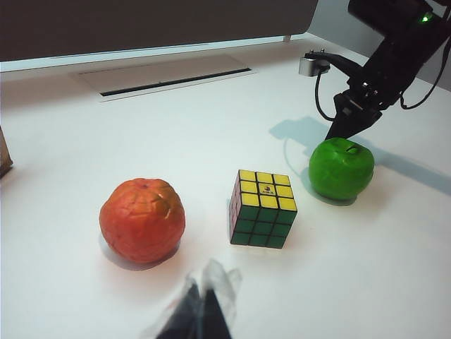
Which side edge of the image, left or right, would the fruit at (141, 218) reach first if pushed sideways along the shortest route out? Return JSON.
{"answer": "left"}
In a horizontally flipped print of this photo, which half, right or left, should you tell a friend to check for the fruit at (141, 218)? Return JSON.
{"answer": "right"}
